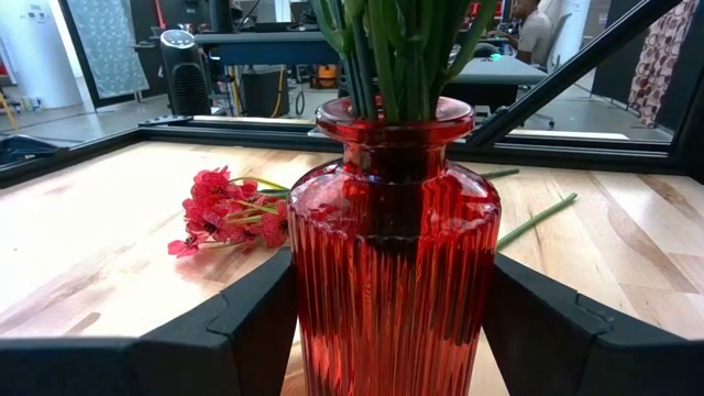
Input: Is the green stem at (563, 204) to be moved right or left in the image to line up with the gripper, which stays still? Answer in JSON.
Output: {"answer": "left"}
Input: Tell me whether the red vase at (394, 215) is left or right of the green stem at (563, 204) in the image. Answer in JSON.
Output: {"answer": "left"}
Input: Look at the green stem at (563, 204). Is the red vase at (394, 215) closer to the camera than that, or farther? Answer in JSON.
Output: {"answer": "closer"}
